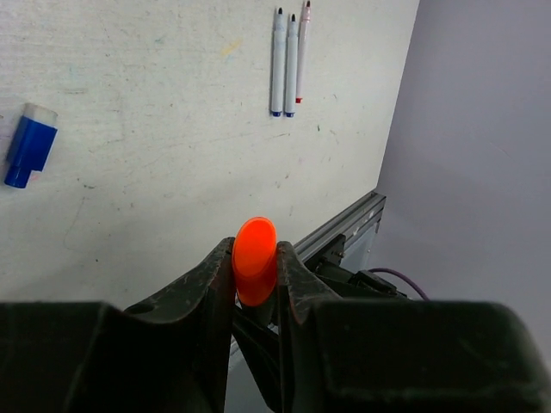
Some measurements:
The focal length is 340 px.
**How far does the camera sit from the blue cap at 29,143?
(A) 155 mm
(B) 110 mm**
A

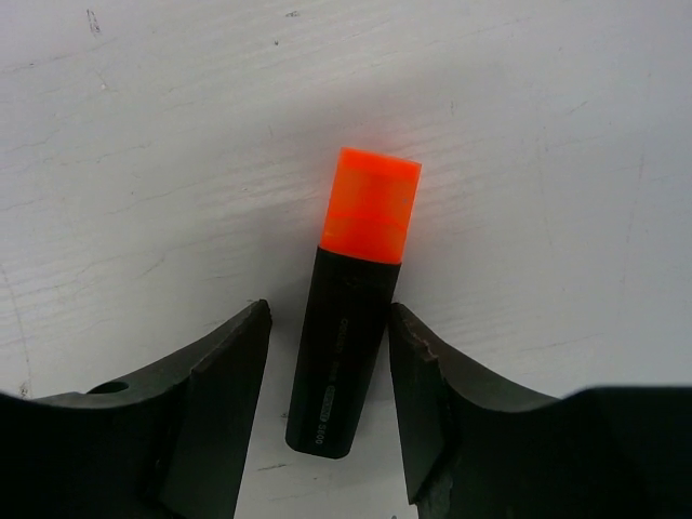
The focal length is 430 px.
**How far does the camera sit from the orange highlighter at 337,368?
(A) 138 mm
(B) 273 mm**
A

